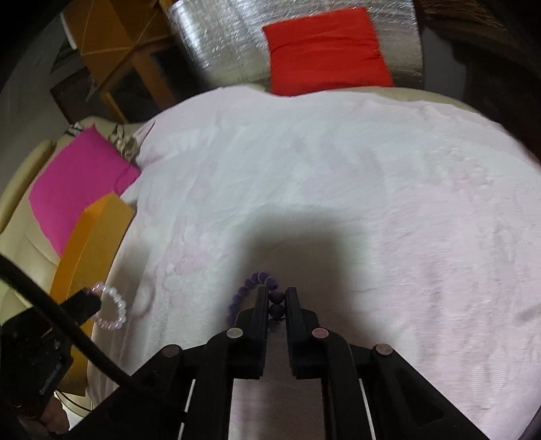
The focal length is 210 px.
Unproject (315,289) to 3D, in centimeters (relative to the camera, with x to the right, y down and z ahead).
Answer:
(3.1, 3.7, 14.8)

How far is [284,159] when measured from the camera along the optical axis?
0.842 ft

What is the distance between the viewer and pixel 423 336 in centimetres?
10.2

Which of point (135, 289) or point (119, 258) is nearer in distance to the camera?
point (135, 289)

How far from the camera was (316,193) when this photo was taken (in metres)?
0.201

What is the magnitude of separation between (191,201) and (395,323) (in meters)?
0.272

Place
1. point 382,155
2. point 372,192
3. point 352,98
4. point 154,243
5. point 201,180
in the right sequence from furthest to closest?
point 352,98, point 201,180, point 154,243, point 382,155, point 372,192

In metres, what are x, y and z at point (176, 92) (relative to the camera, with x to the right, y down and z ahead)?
(-0.439, -0.658, 0.693)

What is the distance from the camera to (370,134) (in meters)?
0.235

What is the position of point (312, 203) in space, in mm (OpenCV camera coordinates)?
(37, -34, 195)

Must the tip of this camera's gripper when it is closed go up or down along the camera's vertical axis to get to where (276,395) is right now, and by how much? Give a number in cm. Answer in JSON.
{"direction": "down", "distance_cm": 7.0}

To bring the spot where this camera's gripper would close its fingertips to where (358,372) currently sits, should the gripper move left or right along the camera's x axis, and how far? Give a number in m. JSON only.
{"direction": "right", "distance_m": 0.029}

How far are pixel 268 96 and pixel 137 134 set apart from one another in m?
0.458

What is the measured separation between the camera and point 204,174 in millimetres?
306

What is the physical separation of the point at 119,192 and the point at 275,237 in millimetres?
520

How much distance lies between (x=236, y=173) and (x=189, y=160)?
0.598 ft

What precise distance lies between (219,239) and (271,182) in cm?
8.8

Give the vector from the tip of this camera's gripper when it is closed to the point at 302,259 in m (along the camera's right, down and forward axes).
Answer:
(0.021, -0.020, 0.036)

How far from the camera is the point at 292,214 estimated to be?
0.642 feet

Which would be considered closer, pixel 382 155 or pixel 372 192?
pixel 372 192

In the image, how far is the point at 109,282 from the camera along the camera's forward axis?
9.83 inches

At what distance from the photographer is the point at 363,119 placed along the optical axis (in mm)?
262

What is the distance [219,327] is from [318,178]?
174 mm

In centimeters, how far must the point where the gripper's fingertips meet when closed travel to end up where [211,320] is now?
7.0

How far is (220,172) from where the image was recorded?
29.1 centimetres

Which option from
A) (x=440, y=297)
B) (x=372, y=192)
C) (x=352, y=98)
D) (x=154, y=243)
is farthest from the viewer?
(x=352, y=98)

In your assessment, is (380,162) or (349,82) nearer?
(380,162)
